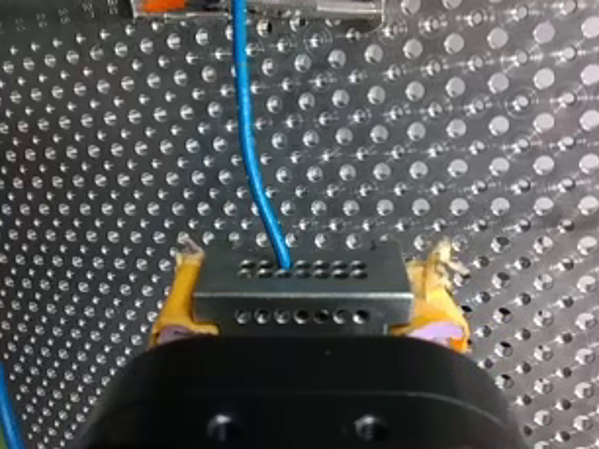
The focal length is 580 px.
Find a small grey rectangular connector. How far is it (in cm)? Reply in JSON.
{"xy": [339, 295], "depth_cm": 11.4}
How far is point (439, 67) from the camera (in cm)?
29.0
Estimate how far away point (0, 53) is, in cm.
40.5
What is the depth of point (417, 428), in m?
0.07
